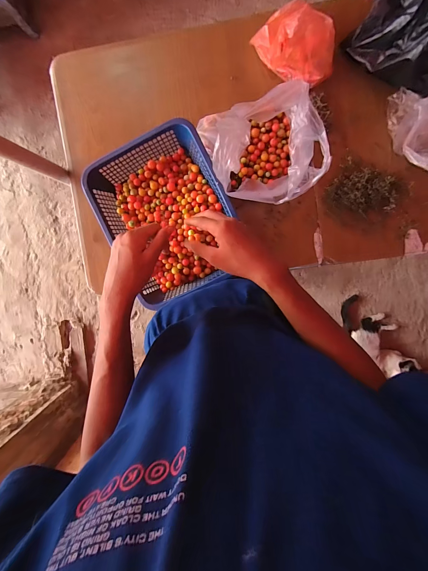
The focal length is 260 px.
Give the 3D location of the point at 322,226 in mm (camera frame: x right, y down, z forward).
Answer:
(265, -148, 645)

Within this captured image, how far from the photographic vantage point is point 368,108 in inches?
24.24

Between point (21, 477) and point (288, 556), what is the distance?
0.830 ft

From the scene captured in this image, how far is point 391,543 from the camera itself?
0.470ft

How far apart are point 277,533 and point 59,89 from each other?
90.3cm

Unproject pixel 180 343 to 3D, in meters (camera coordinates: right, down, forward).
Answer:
(-0.047, 0.078, 0.359)

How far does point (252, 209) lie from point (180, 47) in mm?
419

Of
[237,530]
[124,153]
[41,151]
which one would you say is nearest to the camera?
[237,530]

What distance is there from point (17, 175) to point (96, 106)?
1.114 metres

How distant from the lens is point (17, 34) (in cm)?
130.2

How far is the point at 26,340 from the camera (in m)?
1.466

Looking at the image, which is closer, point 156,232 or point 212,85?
point 156,232

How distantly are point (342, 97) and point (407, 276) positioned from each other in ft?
3.753

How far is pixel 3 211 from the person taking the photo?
4.651 feet

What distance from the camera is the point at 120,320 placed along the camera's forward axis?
341mm

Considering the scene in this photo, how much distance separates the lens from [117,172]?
60.6 cm

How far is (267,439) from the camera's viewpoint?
0.199 metres

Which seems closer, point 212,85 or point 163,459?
point 163,459

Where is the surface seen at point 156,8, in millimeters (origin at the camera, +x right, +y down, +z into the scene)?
(-309, -1492, 1340)

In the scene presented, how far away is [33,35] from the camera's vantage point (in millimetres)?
1274

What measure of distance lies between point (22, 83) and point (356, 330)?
2.233 m

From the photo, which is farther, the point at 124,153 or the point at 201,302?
the point at 124,153

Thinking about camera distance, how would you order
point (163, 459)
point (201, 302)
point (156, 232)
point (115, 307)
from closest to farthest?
1. point (163, 459)
2. point (115, 307)
3. point (156, 232)
4. point (201, 302)
